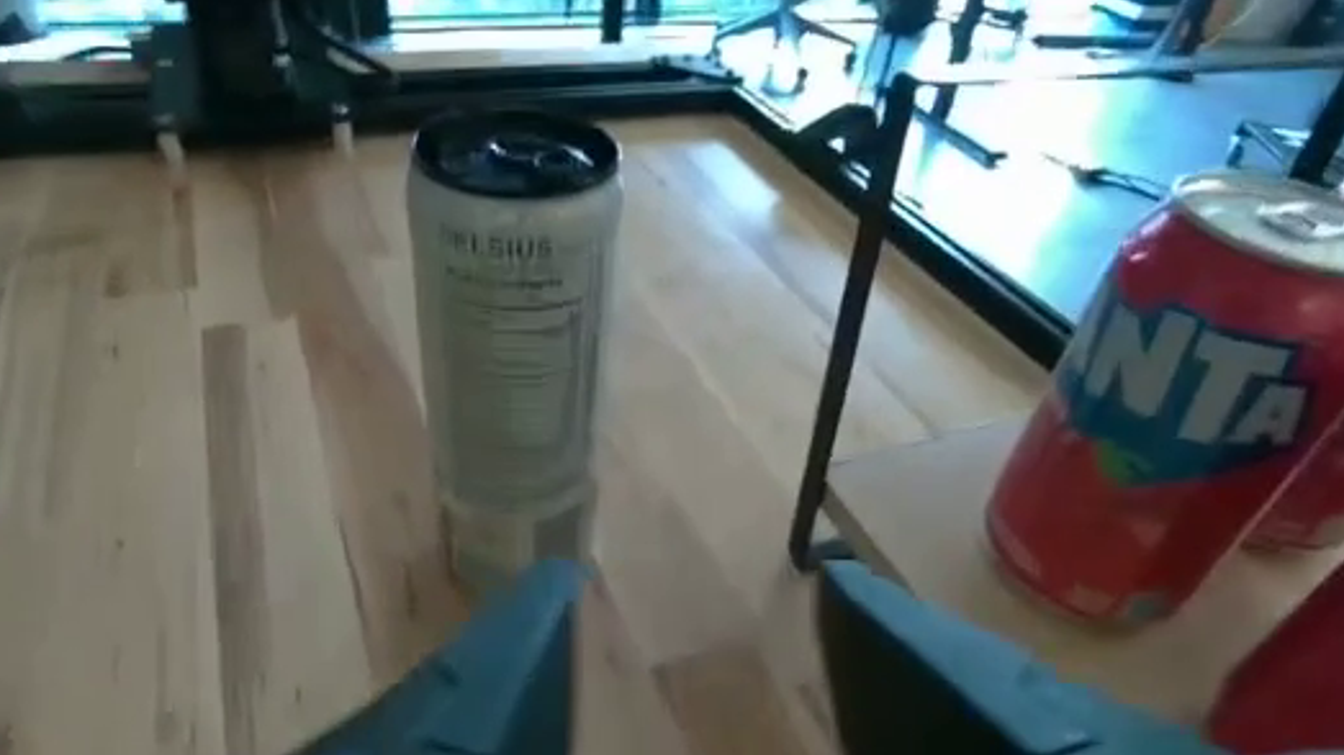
Prompt: What's the camera depth reading for the red cola can at (1245, 327) in centimetres? Leave out the unit.
Response: 18.7

Prompt: Measure the red cola can at (1245, 327) for me, longest side. (Unit: centimetres) Leave out the unit.
Response: 12.8

